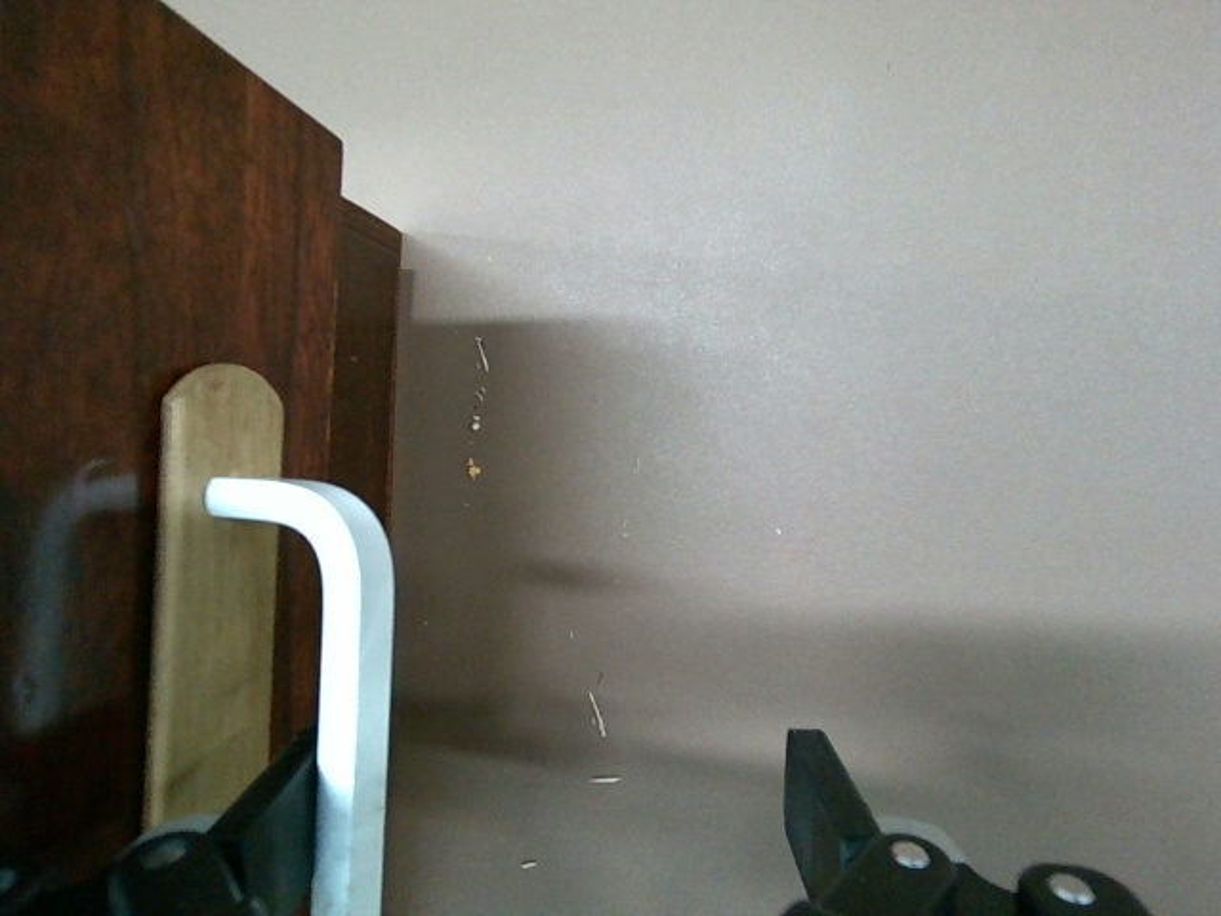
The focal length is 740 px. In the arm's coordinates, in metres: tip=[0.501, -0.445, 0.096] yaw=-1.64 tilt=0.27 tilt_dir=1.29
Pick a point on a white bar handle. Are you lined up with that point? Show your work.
White bar handle: pixel (325, 514)
Spot straight below the gripper: (665, 628)
Gap right in the image ≈ -0.034 m
Gap up in the image ≈ 0.056 m
Image right, in the arm's axes = (cos(yaw), sin(yaw)) = (cos(-1.64), sin(-1.64)) = (-0.069, -0.998)
Image up, in the arm's axes = (-sin(yaw), cos(yaw)) = (0.998, -0.069)
Move = gap right * image right + gap up * image up = -0.034 * (-0.069, -0.998) + 0.056 * (0.998, -0.069) = (0.058, 0.030) m
New position = tip + move = (0.501, -0.445) + (0.058, 0.030) = (0.559, -0.415) m
Distance to move = sqrt(0.058^2 + 0.030^2) = 0.065 m
Lined up (within 0.02 m)? 0.065 >= 0.02, so no
